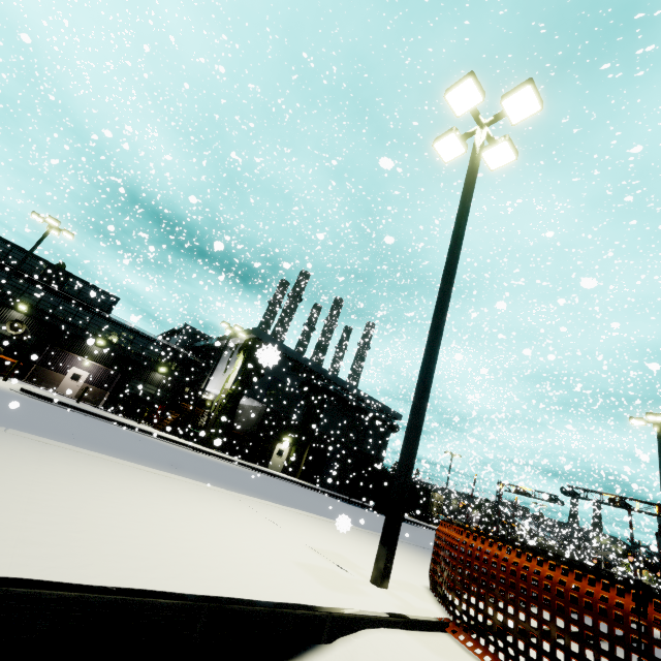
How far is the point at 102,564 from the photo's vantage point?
2.31m

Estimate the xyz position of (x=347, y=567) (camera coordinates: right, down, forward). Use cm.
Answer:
(25, 342, 476)

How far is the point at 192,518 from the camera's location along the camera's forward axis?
4348mm

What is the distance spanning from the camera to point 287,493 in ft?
54.2

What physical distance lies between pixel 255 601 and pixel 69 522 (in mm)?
2279

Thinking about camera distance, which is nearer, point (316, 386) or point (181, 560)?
point (181, 560)

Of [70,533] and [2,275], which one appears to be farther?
[2,275]

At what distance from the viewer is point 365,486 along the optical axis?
1088 inches

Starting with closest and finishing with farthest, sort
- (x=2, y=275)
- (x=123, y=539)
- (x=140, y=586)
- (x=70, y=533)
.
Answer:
(x=140, y=586) < (x=70, y=533) < (x=123, y=539) < (x=2, y=275)

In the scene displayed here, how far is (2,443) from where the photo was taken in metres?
4.57

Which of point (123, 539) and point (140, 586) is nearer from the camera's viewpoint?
point (140, 586)

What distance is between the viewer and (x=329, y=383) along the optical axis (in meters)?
35.2

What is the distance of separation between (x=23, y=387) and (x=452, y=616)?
22.2 meters

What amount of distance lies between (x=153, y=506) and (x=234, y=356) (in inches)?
1147

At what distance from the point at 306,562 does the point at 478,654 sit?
208 cm

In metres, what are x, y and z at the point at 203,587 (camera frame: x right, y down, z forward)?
(-0.97, 1.96, 2.52)

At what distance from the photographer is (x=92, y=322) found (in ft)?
100

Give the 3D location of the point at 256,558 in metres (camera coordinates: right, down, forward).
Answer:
(-0.82, 2.51, 3.65)

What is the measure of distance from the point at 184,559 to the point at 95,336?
34.4m

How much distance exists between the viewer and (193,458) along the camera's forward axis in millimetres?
16688

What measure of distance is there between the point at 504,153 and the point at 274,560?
997 cm

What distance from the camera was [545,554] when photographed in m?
3.38

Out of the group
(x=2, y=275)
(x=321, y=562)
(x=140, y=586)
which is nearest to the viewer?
(x=140, y=586)
